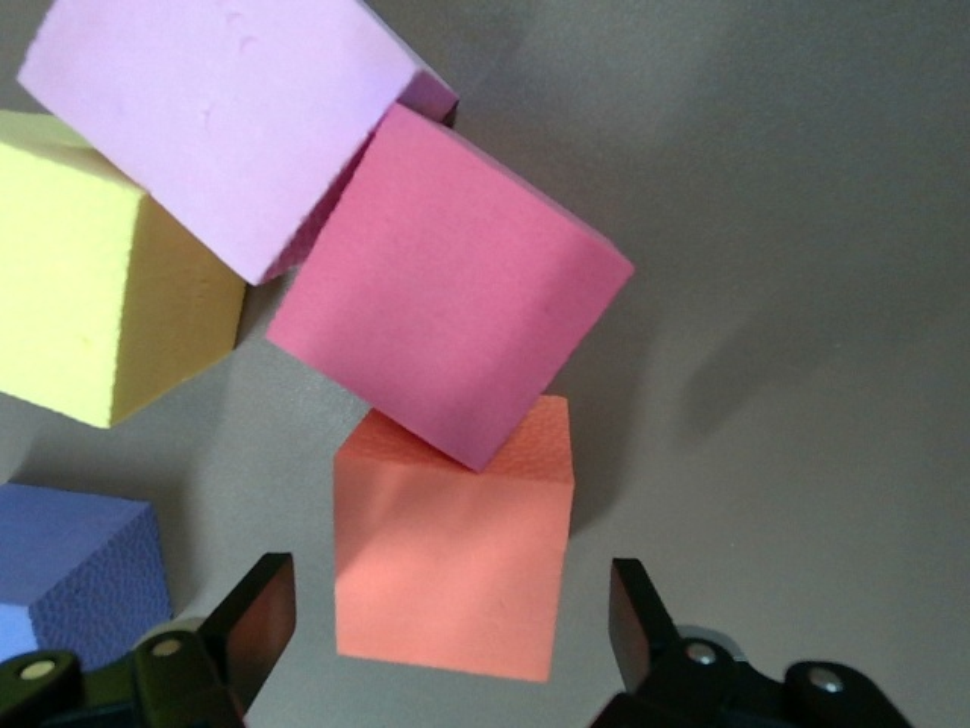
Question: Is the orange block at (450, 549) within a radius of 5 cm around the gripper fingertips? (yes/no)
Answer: Yes

